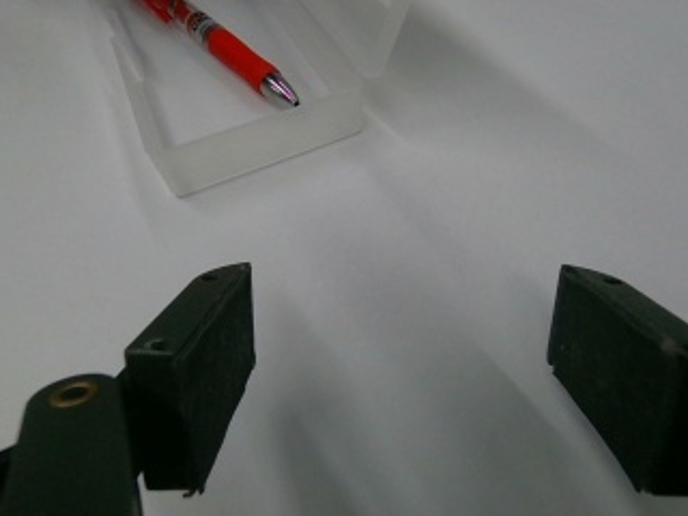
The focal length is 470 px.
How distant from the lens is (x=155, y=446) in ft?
0.216

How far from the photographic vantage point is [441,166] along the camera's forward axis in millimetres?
155

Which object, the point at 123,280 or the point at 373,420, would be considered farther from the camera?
the point at 123,280

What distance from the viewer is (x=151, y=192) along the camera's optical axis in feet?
0.517

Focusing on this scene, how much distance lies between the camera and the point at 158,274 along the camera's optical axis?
13.9 cm

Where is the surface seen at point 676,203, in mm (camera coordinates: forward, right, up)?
(140, 102, 17)

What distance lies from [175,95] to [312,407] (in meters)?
0.137

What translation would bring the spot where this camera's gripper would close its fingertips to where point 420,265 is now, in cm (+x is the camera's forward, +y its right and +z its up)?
(2.2, 1.0, 0.4)

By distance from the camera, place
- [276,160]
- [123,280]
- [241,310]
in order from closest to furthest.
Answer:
[241,310], [123,280], [276,160]

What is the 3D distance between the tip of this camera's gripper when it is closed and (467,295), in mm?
27

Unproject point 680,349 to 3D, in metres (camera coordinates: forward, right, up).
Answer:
(0.061, 0.045, -0.012)

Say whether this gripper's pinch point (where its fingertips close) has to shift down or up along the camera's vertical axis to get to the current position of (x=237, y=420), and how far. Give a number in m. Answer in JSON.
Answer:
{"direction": "down", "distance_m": 0.033}

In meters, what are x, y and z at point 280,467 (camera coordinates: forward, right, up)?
(0.107, -0.014, -0.048)

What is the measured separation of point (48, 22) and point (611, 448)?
0.910 ft

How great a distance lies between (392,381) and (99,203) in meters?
0.113

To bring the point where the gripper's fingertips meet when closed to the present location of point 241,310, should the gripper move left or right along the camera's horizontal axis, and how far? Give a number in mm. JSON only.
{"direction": "left", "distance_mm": 30}

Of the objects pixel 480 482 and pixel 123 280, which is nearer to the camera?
pixel 480 482

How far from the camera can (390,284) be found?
0.430ft

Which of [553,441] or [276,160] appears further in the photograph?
[276,160]

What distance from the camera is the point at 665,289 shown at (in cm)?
12.5

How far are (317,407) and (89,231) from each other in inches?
3.72

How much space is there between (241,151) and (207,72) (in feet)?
0.205

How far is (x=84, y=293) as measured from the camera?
5.39 inches

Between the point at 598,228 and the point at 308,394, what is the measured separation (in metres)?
0.097

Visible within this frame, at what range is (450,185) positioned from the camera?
0.150 m

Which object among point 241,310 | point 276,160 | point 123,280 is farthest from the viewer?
point 276,160

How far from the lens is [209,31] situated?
0.614ft
